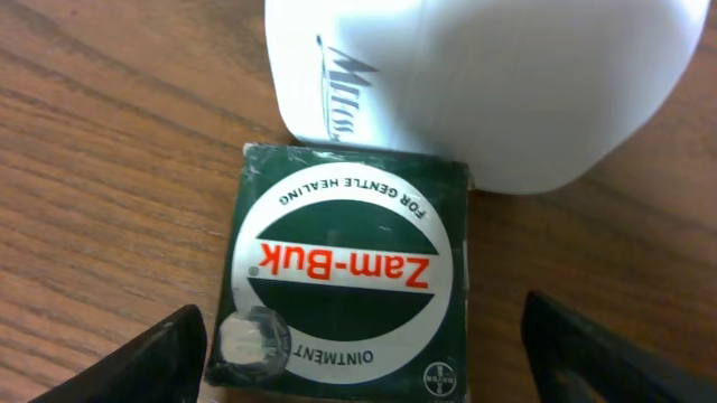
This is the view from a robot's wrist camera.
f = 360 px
Hey, in this wrist-cam shot, is the ointment box at (350,279) down or up from the white scanner at (492,77)?
Down
The white scanner at (492,77) is the target. Which way does the ointment box at (350,279) have to move in the image to reach it, right or left?
Right
